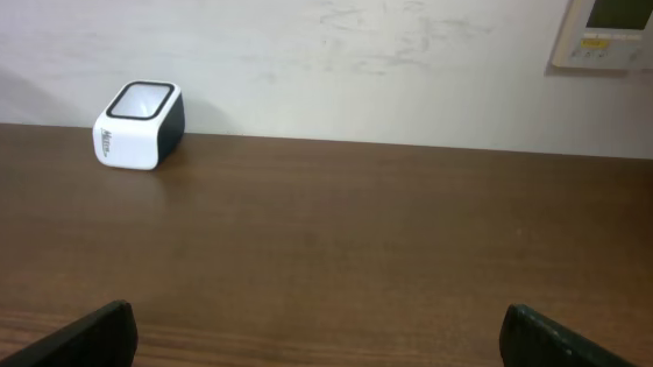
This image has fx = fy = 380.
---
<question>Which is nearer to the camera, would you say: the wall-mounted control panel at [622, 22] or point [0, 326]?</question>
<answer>point [0, 326]</answer>
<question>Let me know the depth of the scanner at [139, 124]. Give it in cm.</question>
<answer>49.3 cm</answer>
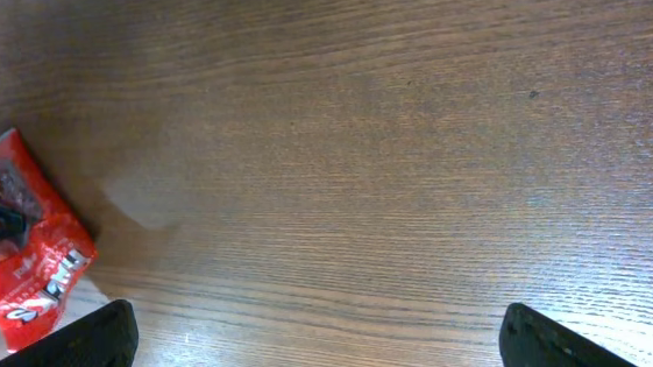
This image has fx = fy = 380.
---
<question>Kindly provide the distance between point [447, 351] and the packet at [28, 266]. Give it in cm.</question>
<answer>30.9 cm</answer>
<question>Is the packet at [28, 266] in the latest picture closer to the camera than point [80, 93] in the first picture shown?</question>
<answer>yes</answer>
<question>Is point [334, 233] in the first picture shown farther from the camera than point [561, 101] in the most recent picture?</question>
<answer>yes</answer>
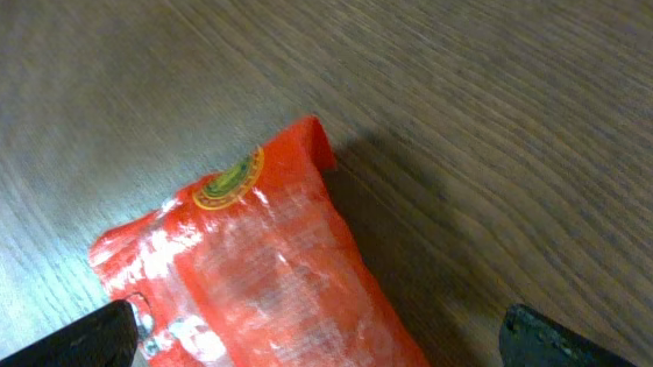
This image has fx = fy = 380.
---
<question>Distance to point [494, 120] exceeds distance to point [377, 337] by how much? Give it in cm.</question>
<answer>3.2 cm</answer>
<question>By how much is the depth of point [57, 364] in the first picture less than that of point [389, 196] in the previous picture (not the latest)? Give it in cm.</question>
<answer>16.5 cm</answer>
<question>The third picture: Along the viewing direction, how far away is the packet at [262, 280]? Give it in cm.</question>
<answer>11.1 cm</answer>
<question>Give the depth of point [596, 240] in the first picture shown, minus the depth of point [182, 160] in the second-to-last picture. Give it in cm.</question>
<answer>16.1 cm</answer>
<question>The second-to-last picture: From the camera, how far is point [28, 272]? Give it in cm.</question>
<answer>27.9 cm</answer>
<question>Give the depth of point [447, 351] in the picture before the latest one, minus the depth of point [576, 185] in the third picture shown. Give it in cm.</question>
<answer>11.5 cm</answer>
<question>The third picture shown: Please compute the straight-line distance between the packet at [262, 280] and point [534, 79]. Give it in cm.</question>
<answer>11.4 cm</answer>
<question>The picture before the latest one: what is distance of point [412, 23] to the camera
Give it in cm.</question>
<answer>21.3 cm</answer>
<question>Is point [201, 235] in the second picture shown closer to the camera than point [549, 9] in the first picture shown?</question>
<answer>yes</answer>
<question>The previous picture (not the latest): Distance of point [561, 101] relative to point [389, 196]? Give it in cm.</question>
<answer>10.3 cm</answer>
